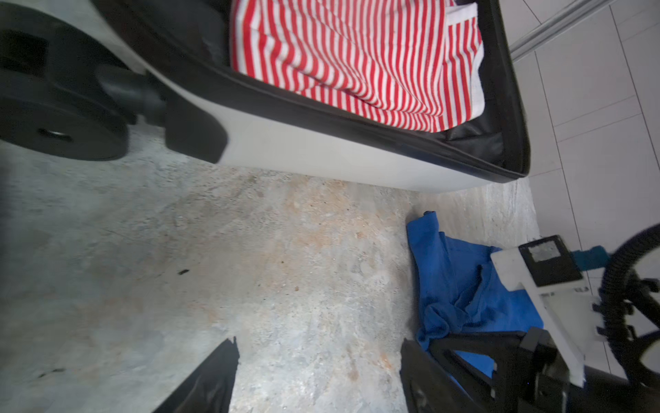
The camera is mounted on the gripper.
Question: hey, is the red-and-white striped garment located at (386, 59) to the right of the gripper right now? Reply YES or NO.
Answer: YES

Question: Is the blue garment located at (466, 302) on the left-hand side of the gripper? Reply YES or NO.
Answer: NO

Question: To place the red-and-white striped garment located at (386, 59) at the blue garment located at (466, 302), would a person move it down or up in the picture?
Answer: down

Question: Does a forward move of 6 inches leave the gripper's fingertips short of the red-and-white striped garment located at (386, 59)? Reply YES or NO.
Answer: YES

